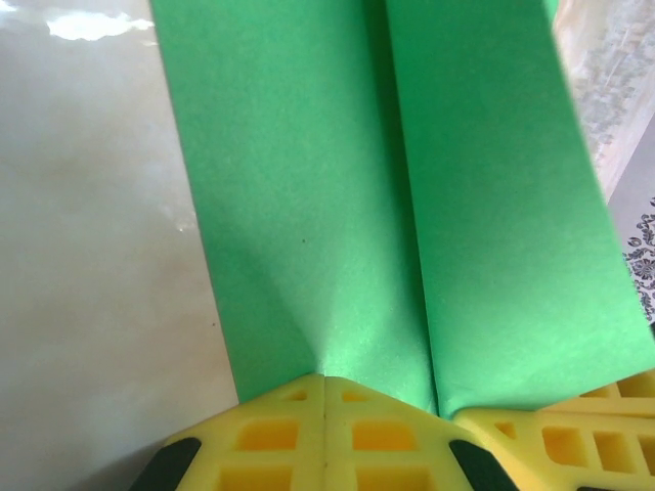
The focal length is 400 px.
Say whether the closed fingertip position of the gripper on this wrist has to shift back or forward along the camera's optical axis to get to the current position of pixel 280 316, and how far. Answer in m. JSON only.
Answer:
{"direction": "back", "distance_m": 0.020}

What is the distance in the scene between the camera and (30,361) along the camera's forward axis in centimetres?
4.2

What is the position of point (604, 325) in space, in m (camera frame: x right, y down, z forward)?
(0.061, 0.017, 0.086)

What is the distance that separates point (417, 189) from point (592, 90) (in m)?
0.140

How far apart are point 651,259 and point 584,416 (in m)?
0.578

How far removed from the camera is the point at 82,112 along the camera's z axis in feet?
0.117

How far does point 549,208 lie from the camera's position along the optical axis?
7.7cm

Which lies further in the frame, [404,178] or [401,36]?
[404,178]

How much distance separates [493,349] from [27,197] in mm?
99

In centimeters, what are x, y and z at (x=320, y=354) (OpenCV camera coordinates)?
(0.0, 2.3, 8.9)

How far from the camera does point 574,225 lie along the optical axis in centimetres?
7.8

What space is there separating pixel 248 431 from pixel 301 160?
0.048m

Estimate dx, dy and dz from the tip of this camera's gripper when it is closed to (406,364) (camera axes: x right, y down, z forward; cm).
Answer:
(2.5, 0.0, 2.6)

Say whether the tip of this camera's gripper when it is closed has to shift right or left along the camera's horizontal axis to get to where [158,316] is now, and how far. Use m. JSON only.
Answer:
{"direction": "left", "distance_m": 0.022}

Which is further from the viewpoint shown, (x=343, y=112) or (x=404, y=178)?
(x=404, y=178)

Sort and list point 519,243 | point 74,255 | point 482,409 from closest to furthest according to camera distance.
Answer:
1. point 74,255
2. point 519,243
3. point 482,409

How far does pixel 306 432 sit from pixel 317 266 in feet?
0.097

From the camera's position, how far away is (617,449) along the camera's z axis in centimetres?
9.7

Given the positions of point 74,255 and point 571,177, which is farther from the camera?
point 571,177

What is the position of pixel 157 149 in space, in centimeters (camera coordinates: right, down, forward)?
(-1.7, -1.1, 4.3)

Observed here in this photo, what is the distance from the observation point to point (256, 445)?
73mm

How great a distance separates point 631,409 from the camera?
10.0 cm

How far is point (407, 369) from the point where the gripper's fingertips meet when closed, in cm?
3.7

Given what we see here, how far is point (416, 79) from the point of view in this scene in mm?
75

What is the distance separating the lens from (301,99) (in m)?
0.061

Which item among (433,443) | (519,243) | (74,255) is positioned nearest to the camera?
(74,255)
